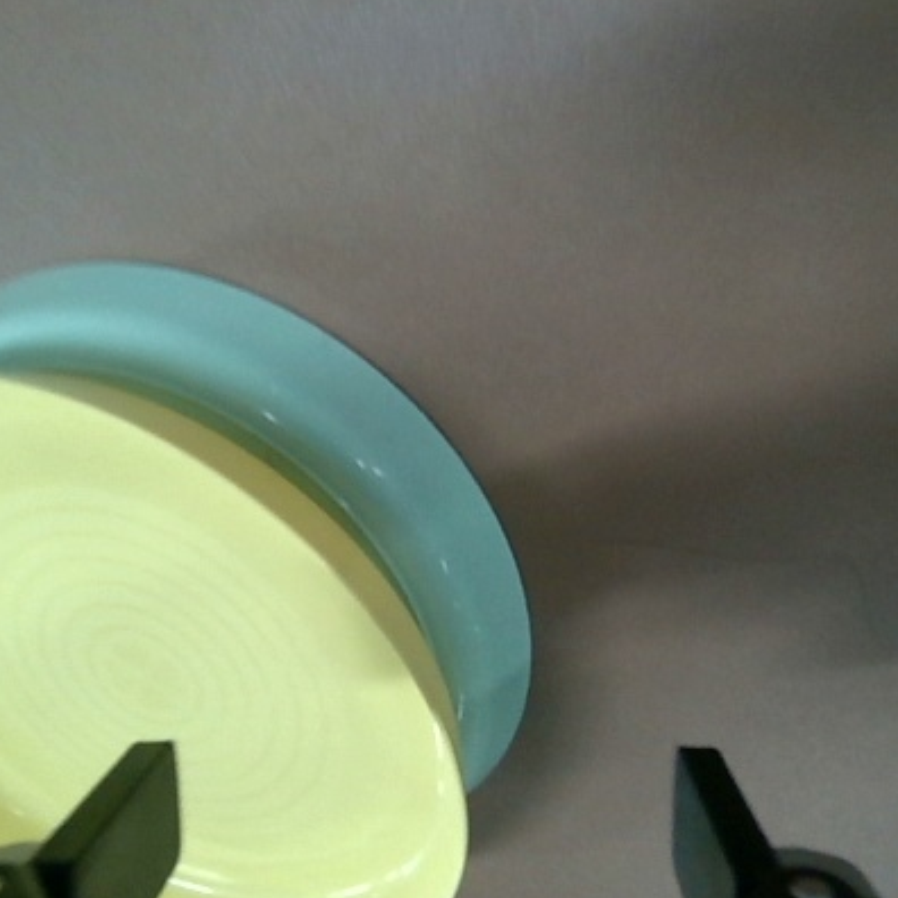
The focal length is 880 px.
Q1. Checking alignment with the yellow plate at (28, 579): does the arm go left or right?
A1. left

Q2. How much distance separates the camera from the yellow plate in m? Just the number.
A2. 0.222

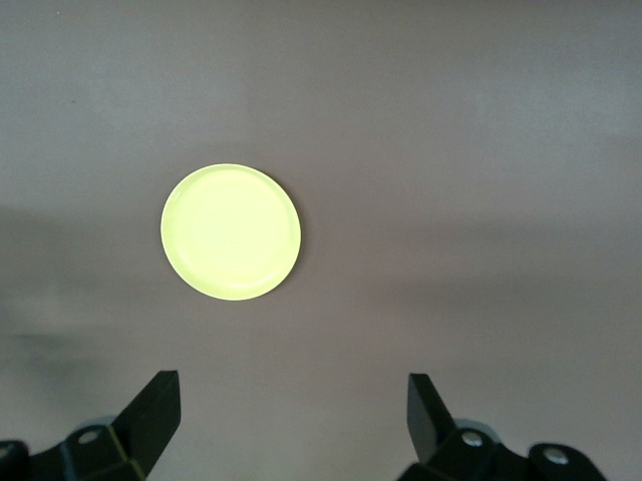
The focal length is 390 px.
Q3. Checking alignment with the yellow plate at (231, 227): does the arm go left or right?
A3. left

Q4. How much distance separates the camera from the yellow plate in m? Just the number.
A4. 0.525

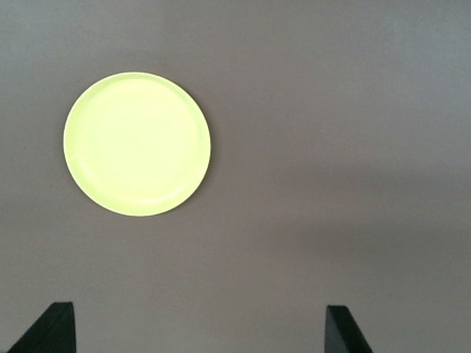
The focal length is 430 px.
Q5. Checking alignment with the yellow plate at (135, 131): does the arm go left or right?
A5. left

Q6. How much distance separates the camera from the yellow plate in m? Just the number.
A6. 0.549

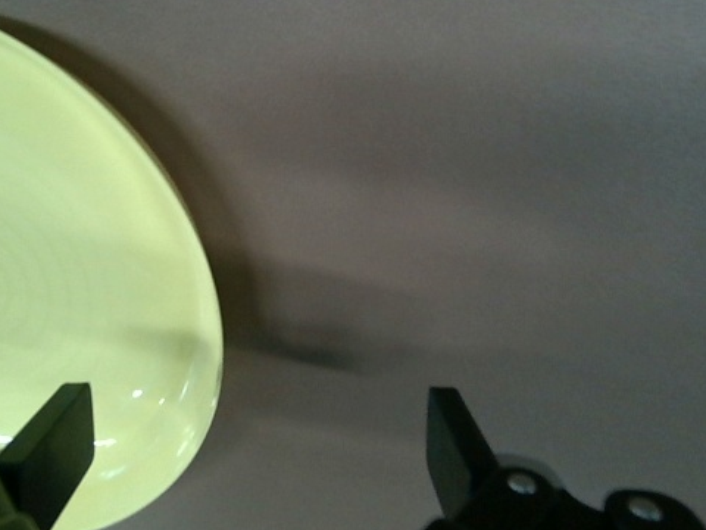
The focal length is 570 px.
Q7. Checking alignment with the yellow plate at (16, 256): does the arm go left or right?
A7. left

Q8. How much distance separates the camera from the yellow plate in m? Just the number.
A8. 0.177

